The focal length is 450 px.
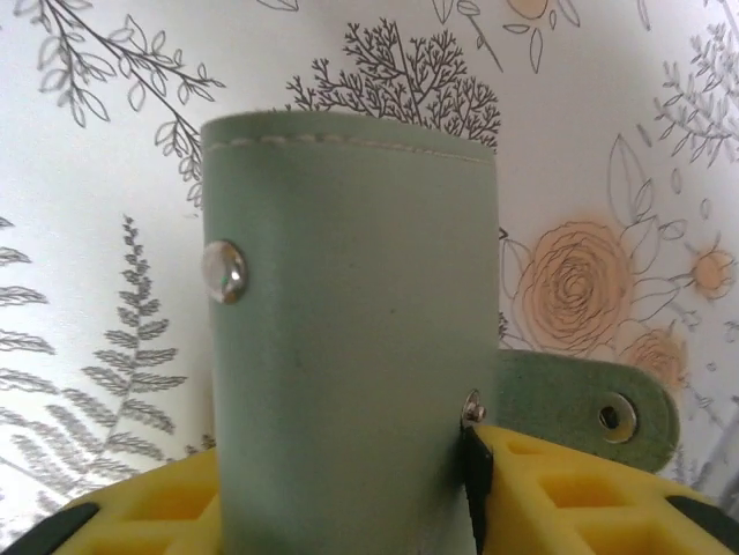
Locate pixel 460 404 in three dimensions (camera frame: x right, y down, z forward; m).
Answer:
(0.017, 0.024, 0.086)

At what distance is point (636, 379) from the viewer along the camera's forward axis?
0.099m

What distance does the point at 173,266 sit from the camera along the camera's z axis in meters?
0.092

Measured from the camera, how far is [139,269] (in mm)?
89

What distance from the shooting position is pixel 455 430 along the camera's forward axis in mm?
85

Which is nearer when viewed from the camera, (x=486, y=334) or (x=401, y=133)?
(x=401, y=133)

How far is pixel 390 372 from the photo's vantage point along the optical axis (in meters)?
0.067

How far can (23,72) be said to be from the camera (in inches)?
3.14

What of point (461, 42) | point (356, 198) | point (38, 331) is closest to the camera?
point (356, 198)

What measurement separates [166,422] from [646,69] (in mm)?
154

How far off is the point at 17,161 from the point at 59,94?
14 mm

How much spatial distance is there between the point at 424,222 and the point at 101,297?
65 millimetres

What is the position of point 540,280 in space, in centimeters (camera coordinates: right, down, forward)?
(4.6, 0.1, 12.2)

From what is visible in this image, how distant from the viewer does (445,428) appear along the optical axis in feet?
0.267

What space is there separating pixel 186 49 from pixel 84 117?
0.076 ft

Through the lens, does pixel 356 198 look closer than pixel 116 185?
Yes

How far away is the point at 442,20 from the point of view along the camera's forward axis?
0.344ft
